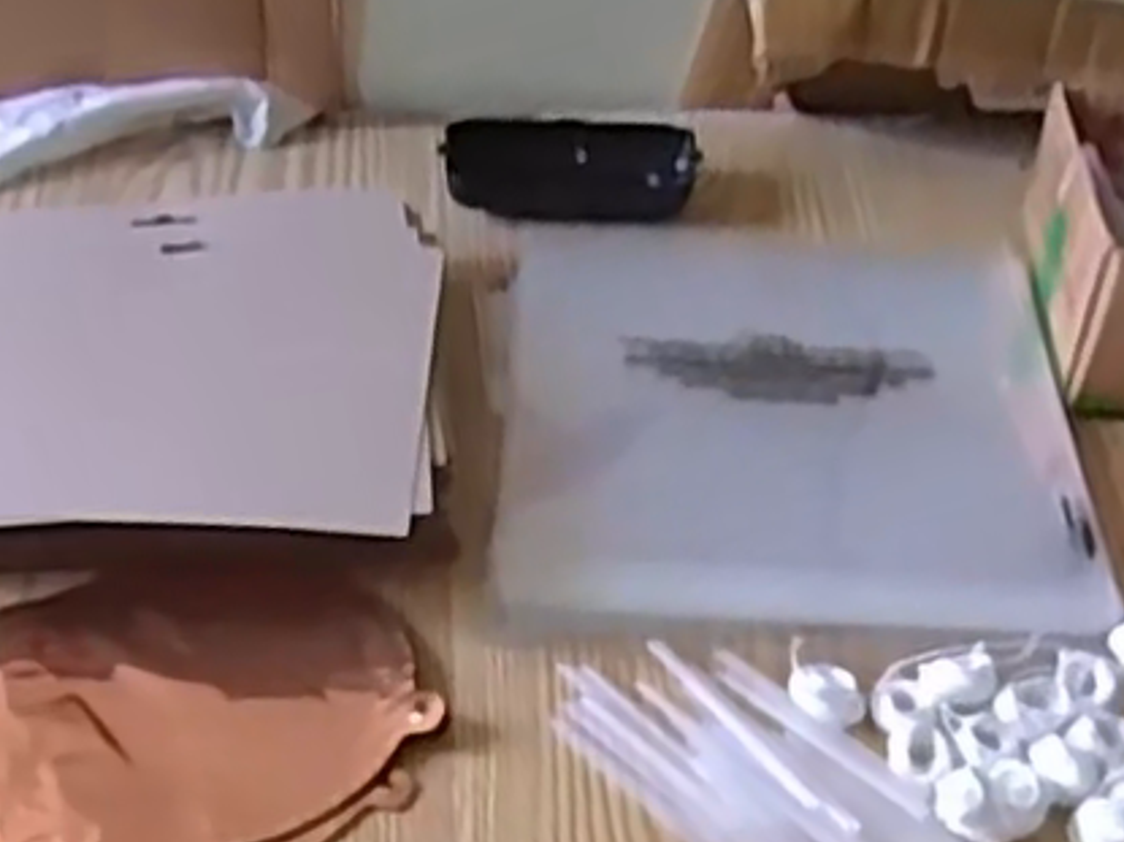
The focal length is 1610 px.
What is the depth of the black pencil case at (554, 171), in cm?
71.3
